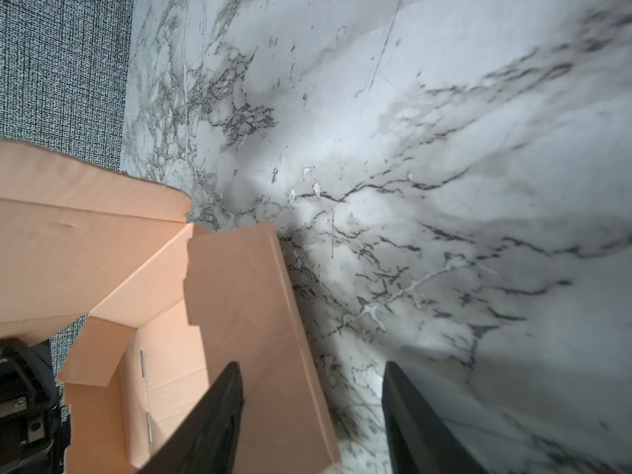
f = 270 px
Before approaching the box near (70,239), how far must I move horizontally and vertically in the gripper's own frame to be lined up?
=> 4.6in left; 1.1in up
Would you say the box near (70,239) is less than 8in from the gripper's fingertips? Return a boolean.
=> true
